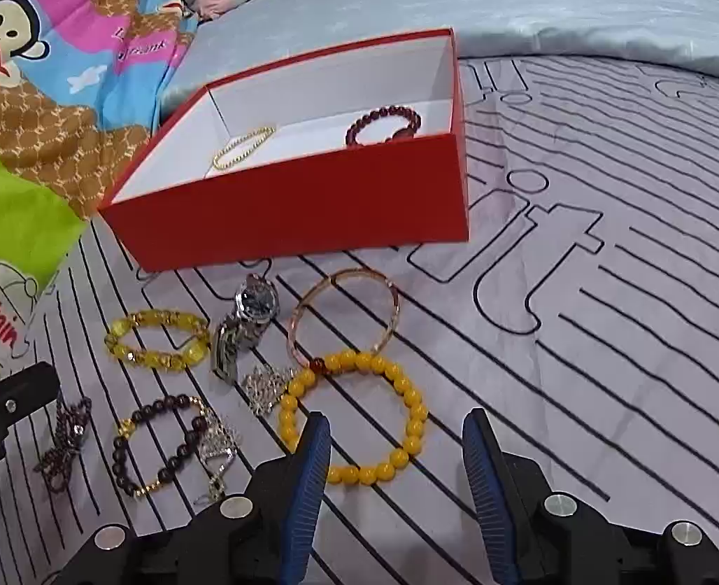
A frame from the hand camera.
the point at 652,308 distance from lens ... 16.9 centimeters.
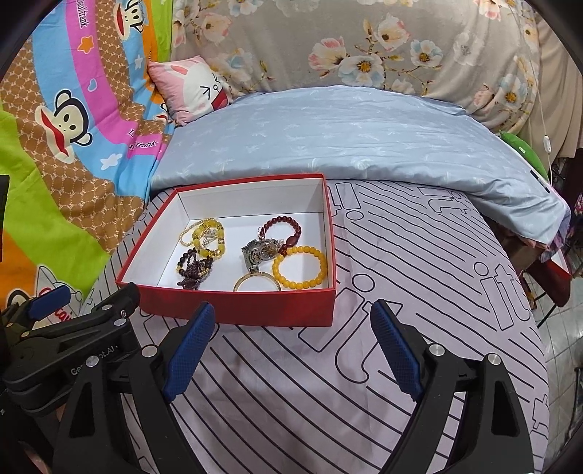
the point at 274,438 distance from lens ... 13.9 centimeters.
